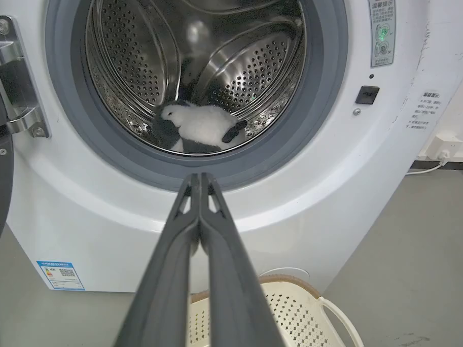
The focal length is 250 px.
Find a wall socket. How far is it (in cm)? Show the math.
Location: (444, 141)
Edge pixels: (434, 159), (453, 134)
Size in pixels = √((453 - 434)² + (159 - 134)²) = 31 px
Physical size ≈ 11.8 cm
Distance = focal length · physical size / size in pixels = 250 · 11.8 / 31 = 95.2 cm
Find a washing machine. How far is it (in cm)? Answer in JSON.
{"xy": [32, 74], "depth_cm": 28.0}
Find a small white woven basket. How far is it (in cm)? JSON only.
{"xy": [298, 305], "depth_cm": 45.9}
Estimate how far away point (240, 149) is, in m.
0.419
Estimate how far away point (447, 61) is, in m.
0.249
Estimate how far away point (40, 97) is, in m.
0.298
